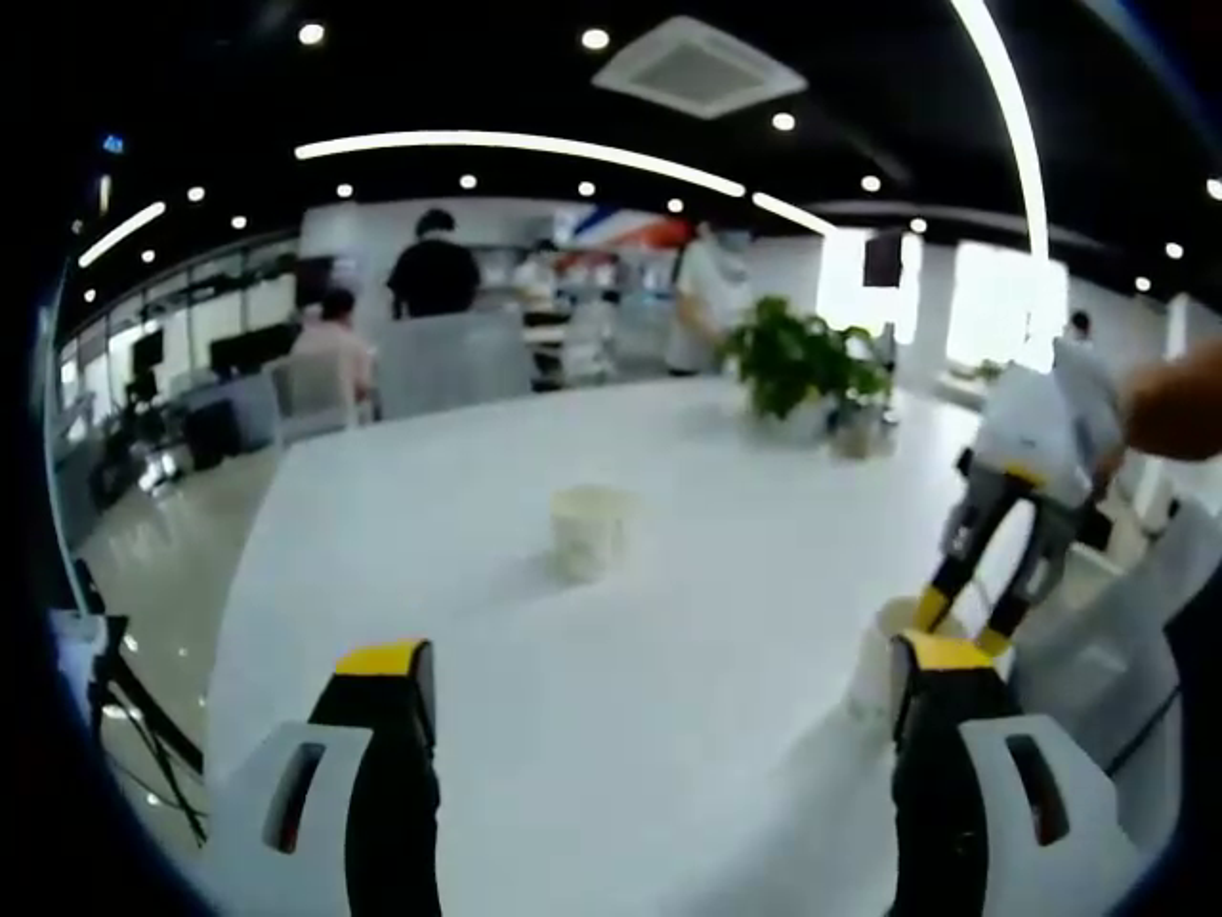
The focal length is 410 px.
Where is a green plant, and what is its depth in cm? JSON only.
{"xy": [795, 358], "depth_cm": 72.4}
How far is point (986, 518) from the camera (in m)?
0.183
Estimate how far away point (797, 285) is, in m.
5.525
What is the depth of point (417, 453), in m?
0.698
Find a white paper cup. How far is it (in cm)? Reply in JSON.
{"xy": [592, 514], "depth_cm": 38.7}
